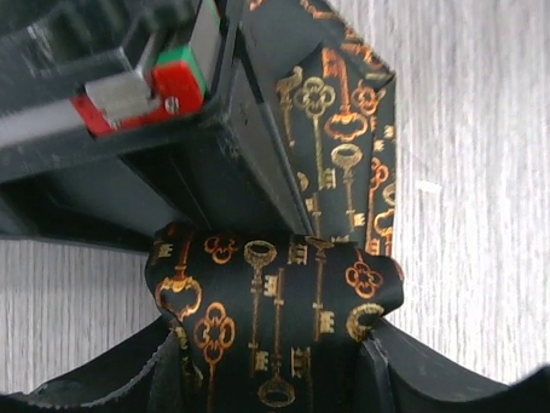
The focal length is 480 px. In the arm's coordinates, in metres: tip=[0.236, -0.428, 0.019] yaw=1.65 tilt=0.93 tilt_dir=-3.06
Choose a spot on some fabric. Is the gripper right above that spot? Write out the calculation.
Fabric: pixel (272, 311)
Spot straight below the gripper: (274, 297)
Offset right in the picture ≈ 0.000 m
Offset up in the picture ≈ -0.001 m
Picture right, in the arm's axes = (cos(yaw), sin(yaw)) = (cos(1.65), sin(1.65)) = (-0.079, 0.997)
Picture up, in the arm's axes = (-sin(yaw), cos(yaw)) = (-0.997, -0.079)
Move = offset right × picture right + offset up × picture up = 0.000 × (-0.079, 0.997) + (-0.001) × (-0.997, -0.079) = (0.001, 0.000) m
New position = tip + move = (0.236, -0.428) + (0.001, 0.000) = (0.237, -0.428) m
Length of the move = √(0.001² + 0.000²) = 0.001 m
Lined up (within 0.02 m)? 0.001 < 0.02, so yes
